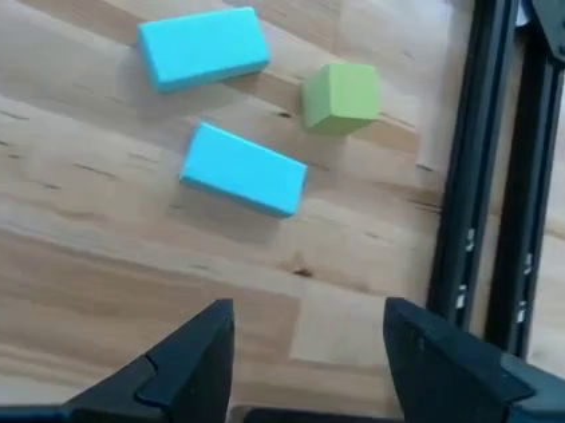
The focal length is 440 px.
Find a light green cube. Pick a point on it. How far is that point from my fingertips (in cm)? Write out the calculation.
Where the fingertips would meet: at (316, 316), depth ≈ 10.9 cm
Light green cube: at (340, 91), depth ≈ 22.9 cm
Ahead = object depth − fingertip depth = 22.9 − 10.9 = 12.0 cm
Right of the fingertips ≈ 2.4 cm
Down from the fingertips ≈ -9.8 cm
Distance = √(ahead² + right² + down²) = √(12.0² + 2.4² + (-9.8)²) = 15.7 cm
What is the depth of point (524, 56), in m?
0.326
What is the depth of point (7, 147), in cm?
19.6
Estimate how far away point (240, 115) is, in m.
0.240
